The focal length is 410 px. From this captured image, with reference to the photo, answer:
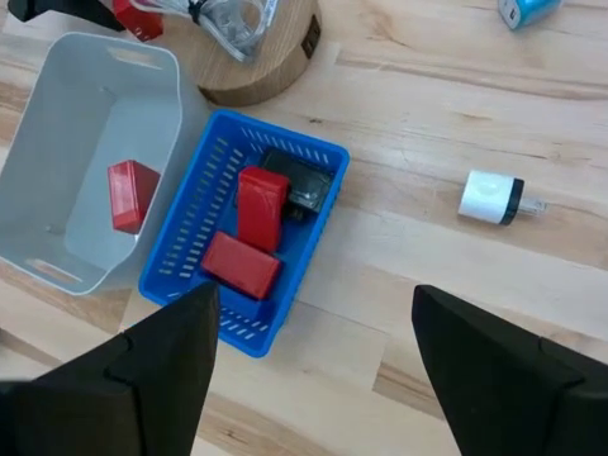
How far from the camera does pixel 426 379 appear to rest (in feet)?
0.97

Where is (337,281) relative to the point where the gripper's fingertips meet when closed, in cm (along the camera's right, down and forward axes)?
(2.2, 2.3, 21.4)

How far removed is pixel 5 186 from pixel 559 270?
434mm

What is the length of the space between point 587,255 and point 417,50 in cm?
19.7

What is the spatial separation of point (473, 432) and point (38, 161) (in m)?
0.40

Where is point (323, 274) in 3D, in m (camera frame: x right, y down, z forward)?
(0.015, 0.037, 0.328)

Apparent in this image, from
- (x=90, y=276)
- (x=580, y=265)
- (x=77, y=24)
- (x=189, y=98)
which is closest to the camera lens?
(x=580, y=265)

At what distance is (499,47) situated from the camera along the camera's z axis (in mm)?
322

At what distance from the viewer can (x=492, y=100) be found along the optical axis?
0.32 m

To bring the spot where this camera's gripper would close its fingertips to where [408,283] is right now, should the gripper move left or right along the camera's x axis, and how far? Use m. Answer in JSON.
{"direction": "right", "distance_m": 0.073}

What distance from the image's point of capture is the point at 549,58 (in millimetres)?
312

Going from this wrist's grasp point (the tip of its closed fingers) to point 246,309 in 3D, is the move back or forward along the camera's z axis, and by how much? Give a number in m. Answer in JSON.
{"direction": "forward", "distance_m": 0.198}

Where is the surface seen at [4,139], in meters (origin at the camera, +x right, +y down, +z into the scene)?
(-0.344, -0.101, 0.447)

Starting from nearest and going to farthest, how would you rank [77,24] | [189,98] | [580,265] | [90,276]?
[580,265] → [189,98] → [90,276] → [77,24]

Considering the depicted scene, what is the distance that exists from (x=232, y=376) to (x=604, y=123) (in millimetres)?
332

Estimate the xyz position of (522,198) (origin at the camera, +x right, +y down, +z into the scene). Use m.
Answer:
(0.153, -0.021, 0.297)

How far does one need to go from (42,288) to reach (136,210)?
16.5 cm

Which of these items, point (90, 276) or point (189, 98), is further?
point (90, 276)

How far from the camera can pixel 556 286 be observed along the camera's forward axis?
0.29 m

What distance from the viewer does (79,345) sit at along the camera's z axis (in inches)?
14.76

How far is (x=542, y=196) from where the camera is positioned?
29.8 centimetres

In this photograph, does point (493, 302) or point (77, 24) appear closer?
point (493, 302)

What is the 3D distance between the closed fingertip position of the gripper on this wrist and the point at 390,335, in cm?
21.6

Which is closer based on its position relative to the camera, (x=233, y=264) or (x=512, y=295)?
(x=512, y=295)

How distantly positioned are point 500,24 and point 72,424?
37.7 cm

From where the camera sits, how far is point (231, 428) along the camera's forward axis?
32.4 centimetres

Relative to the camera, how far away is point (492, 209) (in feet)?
0.92
